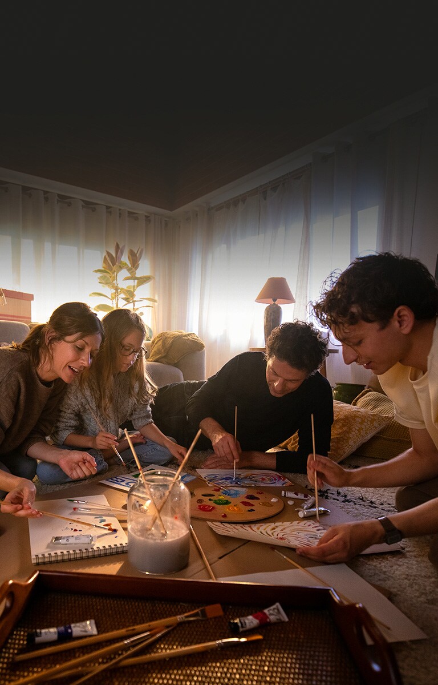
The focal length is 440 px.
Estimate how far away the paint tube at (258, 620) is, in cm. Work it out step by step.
Opposite edges: (229, 626), (284, 612)
True size parallel to the image plane ≈ 8.2 cm
Apparent size = √((284 - 229)² + (626 - 612)²) = 57 px
Distance from the camera = focal length · true size / apparent size = 440 · 8.2 / 57 = 63.3 cm
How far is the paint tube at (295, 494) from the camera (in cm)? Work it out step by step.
Opposite edges: (280, 493), (308, 497)
True size parallel to the image plane ≈ 7.8 cm
Apparent size = √((308 - 280)² + (497 - 493)²) = 28 px
Distance from the camera = focal length · true size / apparent size = 440 · 7.8 / 28 = 122.6 cm
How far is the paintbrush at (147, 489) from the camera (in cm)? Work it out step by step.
Opposite edges: (125, 429), (155, 522)
True size parallel to the image plane ≈ 18.2 cm
Apparent size = √((155 - 125)² + (522 - 429)²) = 98 px
Distance from the camera = focal length · true size / apparent size = 440 · 18.2 / 98 = 81.7 cm
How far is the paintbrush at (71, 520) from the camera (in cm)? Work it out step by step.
Opposite edges: (41, 514), (112, 529)
True size parallel to the image plane ≈ 16.2 cm
Apparent size = √((112 - 41)² + (529 - 514)²) = 73 px
Distance from the camera = focal length · true size / apparent size = 440 · 16.2 / 73 = 97.6 cm
